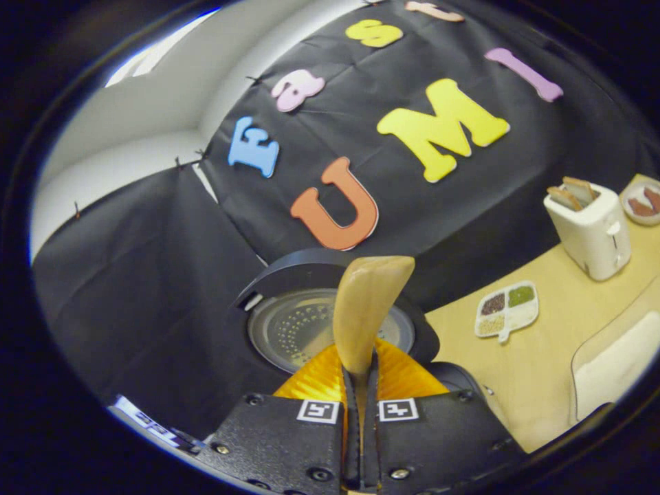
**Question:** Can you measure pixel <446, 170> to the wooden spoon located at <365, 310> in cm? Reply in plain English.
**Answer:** Roughly 63.1 cm in a straight line.

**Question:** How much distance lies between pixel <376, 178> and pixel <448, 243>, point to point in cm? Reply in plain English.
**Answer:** Straight line: 32.2 cm.

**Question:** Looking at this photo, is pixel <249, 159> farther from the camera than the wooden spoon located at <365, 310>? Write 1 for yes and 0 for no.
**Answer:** 1

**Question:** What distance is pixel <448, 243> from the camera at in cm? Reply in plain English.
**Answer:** Roughly 59.3 cm.

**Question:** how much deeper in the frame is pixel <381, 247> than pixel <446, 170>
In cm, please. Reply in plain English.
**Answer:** Roughly 15.3 cm.

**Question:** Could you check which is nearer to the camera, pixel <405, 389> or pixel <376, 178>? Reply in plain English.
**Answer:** Pixel <405, 389> is closer.

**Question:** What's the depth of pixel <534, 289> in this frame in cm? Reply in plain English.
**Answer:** 33.7 cm.

